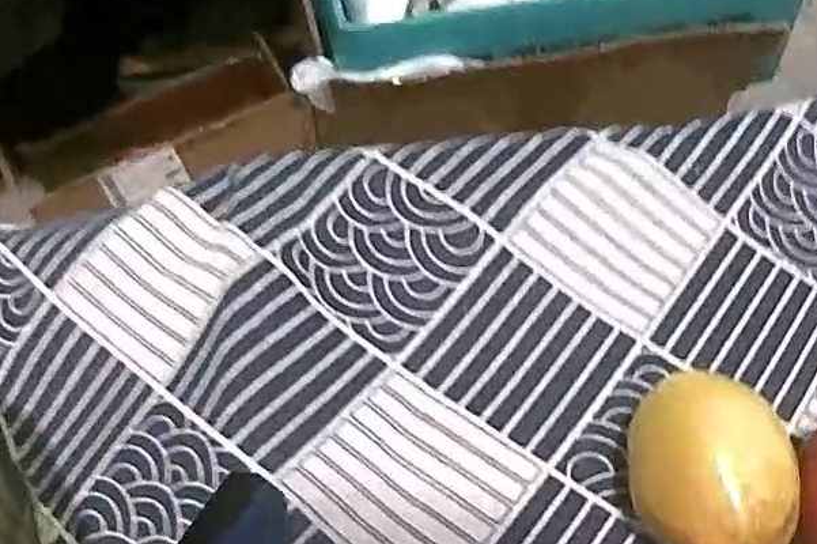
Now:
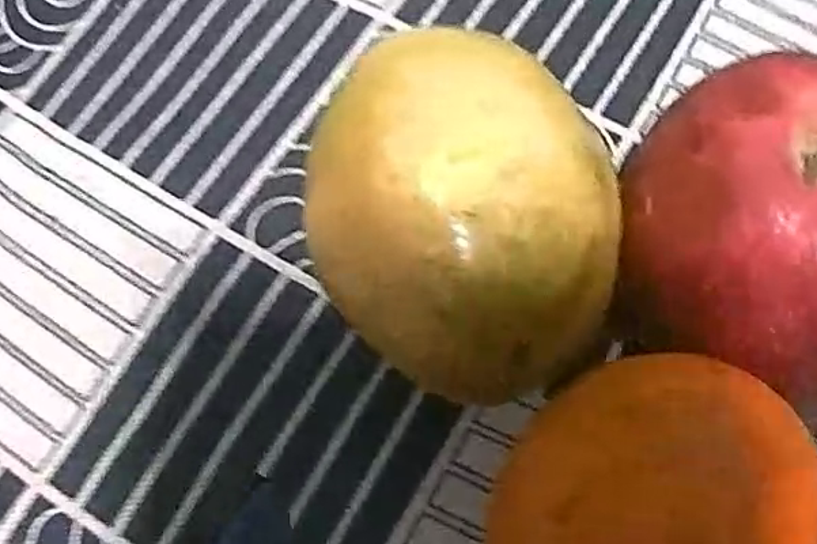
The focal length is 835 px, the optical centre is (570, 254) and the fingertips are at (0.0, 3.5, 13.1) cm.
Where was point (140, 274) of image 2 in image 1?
[500, 492]
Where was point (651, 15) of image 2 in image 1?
[804, 348]
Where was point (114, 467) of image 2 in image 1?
out of view
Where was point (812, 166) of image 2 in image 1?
out of view
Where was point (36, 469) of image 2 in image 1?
out of view
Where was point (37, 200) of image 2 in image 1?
[422, 436]
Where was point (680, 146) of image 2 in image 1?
out of view
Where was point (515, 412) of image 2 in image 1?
out of view
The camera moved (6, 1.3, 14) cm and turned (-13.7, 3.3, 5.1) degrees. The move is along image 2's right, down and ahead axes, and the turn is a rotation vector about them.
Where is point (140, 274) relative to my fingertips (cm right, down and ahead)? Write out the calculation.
Match in image 1: (500, 492)
Lens distortion: too large to triangulate
Estimated depth ≈ 17.6 cm
Right of the camera ≈ -10.0 cm
Down from the camera ≈ 0.4 cm
From the fingertips = (right, down, depth) - fingertips = (-10.0, 0.4, 17.6) - (0.0, 3.5, 13.1) = (-10.0, -3.1, 4.5) cm
If I closed now, would that point be between the fingertips? no
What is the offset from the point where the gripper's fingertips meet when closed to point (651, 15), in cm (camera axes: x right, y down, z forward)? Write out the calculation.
Match in image 1: (804, 348)
Lens distortion: too large to triangulate
Estimated depth ≈ 22.6 cm
Right of the camera ≈ 2.3 cm
Down from the camera ≈ -6.7 cm
From the fingertips = (right, down, depth) - fingertips = (2.3, -6.7, 22.6) - (0.0, 3.5, 13.1) = (2.3, -10.2, 9.5) cm
If I closed now, would that point be between the fingertips? no
